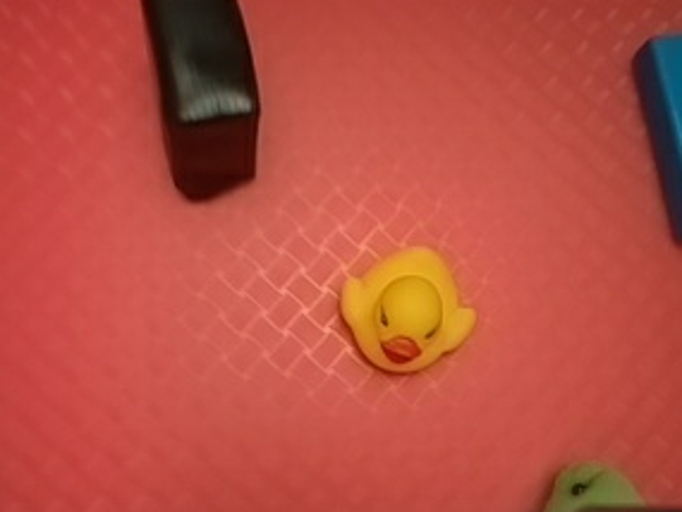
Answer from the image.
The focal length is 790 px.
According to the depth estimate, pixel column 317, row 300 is 232 mm from the camera.
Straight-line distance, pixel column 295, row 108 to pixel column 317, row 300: 59 mm.
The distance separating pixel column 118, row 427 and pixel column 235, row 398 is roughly 34 mm.
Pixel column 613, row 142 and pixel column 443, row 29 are 64 mm apart.
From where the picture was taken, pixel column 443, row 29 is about 251 mm away.
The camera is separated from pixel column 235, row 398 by 224 mm.
